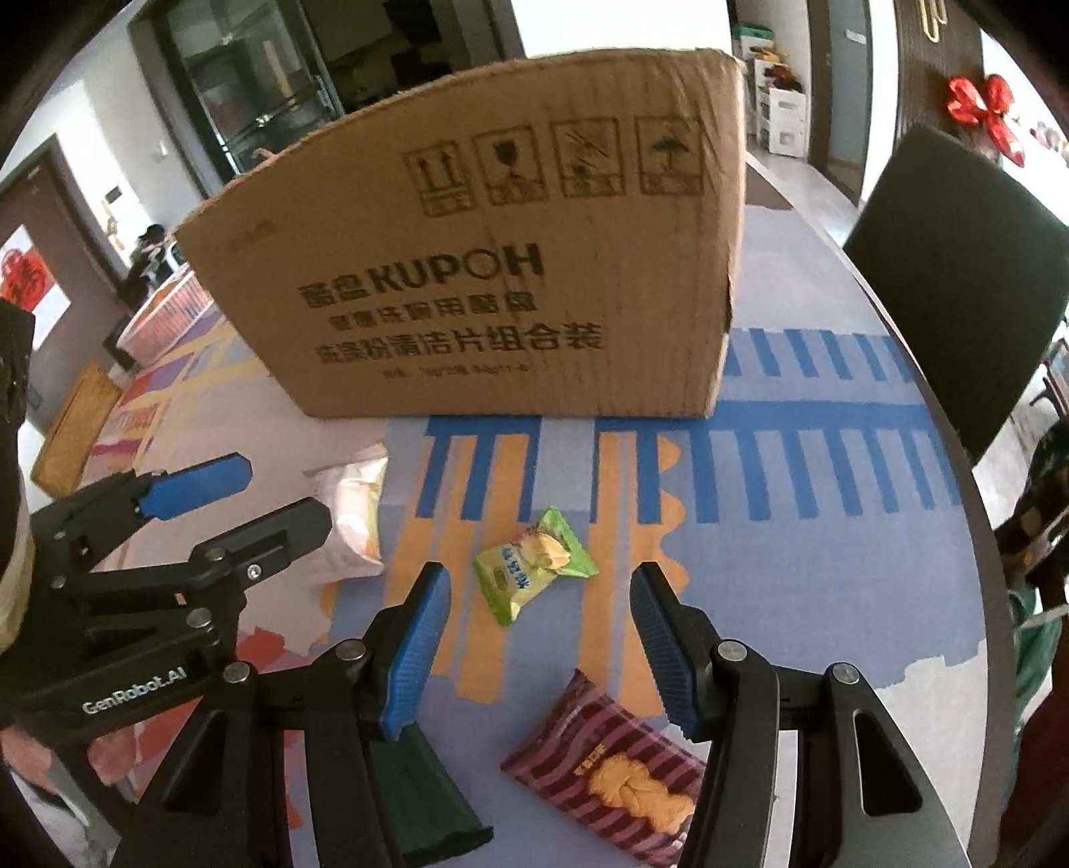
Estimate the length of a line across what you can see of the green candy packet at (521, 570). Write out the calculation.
Physical size ≈ 4.3 cm
Endpoints: (482, 593), (577, 538)
Size in pixels = √((577 − 482)² + (593 − 538)²) = 110 px
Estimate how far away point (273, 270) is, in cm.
12.8
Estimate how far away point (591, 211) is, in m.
0.099
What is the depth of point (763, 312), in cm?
20.9
